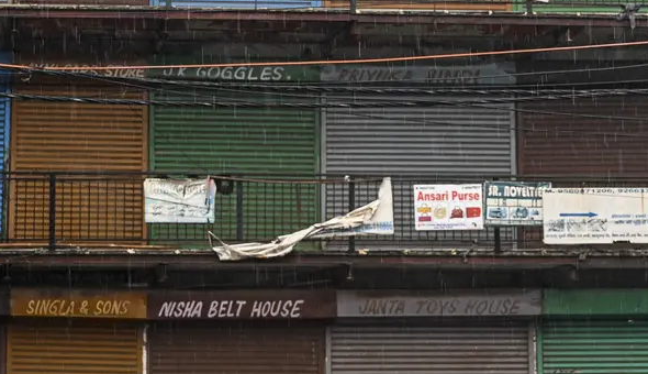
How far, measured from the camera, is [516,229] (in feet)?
62.5

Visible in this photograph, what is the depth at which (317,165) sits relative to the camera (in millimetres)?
19290

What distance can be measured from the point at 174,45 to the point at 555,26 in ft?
18.4

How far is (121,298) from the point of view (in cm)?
1804

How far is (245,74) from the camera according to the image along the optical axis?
19100 millimetres

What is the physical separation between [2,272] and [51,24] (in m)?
3.64

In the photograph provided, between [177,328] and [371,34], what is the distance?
5219mm

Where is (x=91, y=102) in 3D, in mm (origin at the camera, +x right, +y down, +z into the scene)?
(-3422, -1236, 18656)

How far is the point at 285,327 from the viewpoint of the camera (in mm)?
18616

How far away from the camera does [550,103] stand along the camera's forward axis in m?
19.7

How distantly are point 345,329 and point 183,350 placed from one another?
7.89 ft

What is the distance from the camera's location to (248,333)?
18605 mm

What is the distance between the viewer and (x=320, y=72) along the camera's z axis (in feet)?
63.6

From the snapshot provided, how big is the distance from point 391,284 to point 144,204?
12.4 feet

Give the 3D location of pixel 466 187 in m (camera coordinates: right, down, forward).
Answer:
(2.05, 0.01, 18.40)

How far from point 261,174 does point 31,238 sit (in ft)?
11.7

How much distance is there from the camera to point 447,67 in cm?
1952

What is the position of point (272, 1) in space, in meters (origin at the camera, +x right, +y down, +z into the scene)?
(-0.79, -2.82, 19.58)
